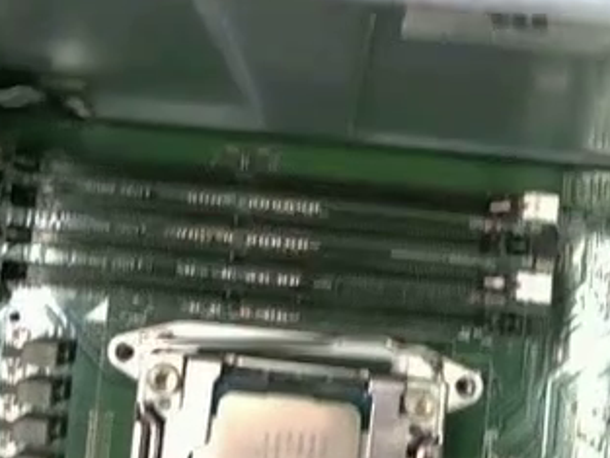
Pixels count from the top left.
The scene depth at the cpu cover at x=160, y=418 is 21.1cm.
From the viewpoint of this photo, the point at x=100, y=266 is 21.5cm away.
The z-distance from the camera to the point at x=585, y=342 is 21.3cm.
The estimated depth of the point at x=22, y=266 from the camera is 21.3cm.
The point at x=408, y=168 lies at roughly 21.3cm from the camera.
The point at x=195, y=108 appears at a camera distance of 20.3cm.
Judging by eye, the point at x=252, y=283 is 21.3cm from the camera.
